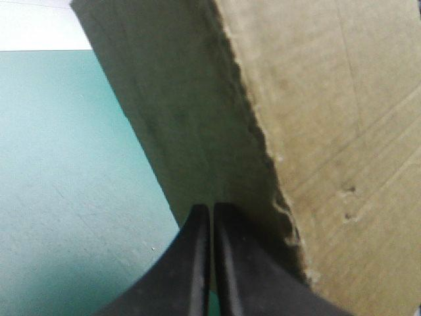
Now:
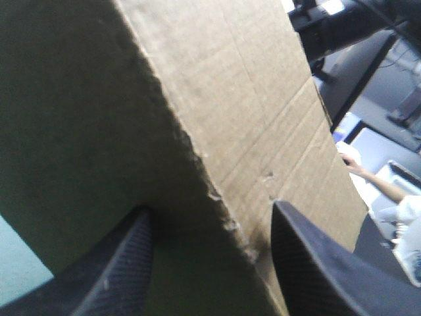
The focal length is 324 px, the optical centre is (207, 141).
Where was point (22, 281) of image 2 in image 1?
[53, 230]
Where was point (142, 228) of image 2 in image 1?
on the gripper
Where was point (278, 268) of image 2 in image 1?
on the gripper
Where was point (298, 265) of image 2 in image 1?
on the gripper
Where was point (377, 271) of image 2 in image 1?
on the gripper
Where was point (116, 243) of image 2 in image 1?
on the gripper
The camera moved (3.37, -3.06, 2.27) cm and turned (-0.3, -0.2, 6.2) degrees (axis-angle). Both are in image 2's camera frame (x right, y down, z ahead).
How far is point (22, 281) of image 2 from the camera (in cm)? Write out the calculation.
Same point in image 1: (53, 230)
Lens distortion: small
With the camera's turn undone = (53, 230) rotated by (0.3, 0.2, -6.2) degrees = (65, 244)
Parallax in x = 65 - 22 = 43 px
Pixels from centre = 65 - 207 = -142 px
Depth = (focal length · move right - pixels from centre · move ahead) / parallax = (324 · 3.37 - (-142) · 2.27) / 43 = (1091.88 - (-322.34)) / 43 = 1414.22 / 43 = 32.9 cm
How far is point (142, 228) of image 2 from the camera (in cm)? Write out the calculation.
Same point in image 1: it moves with the camera, so can't triangulate
Depth by eye ≈ 10.2 cm
